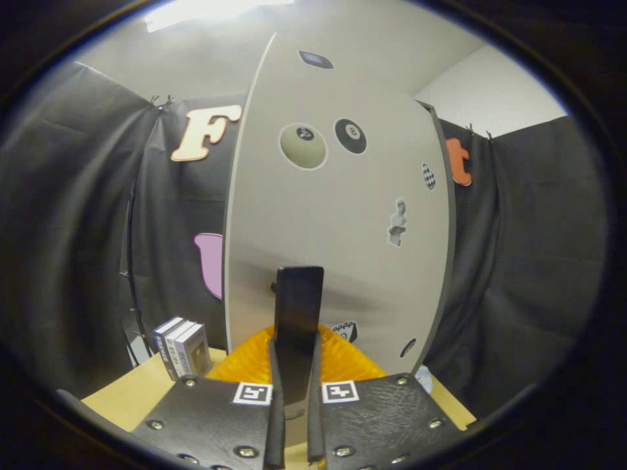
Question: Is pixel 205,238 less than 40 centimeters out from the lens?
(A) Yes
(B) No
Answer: B

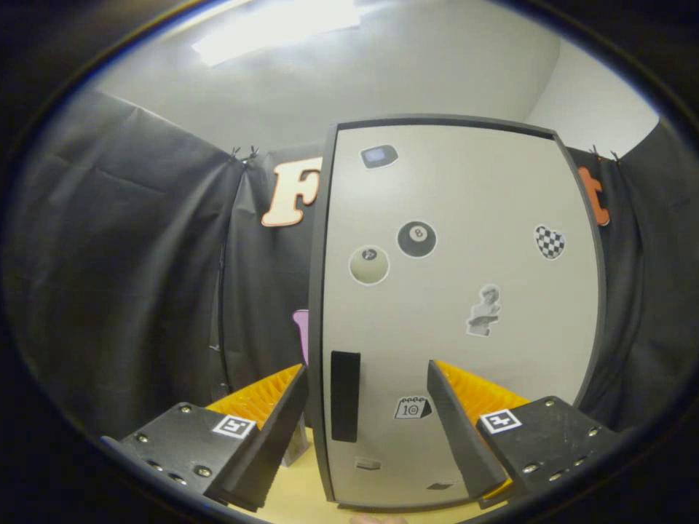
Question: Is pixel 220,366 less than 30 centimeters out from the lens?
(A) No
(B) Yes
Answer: A

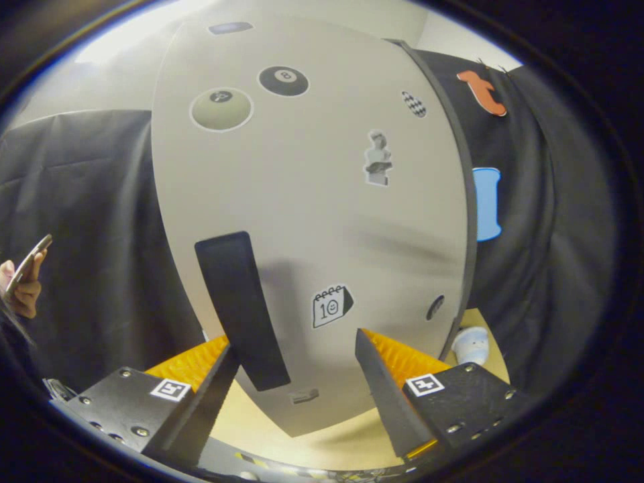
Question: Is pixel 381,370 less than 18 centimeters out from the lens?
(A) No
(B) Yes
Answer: B

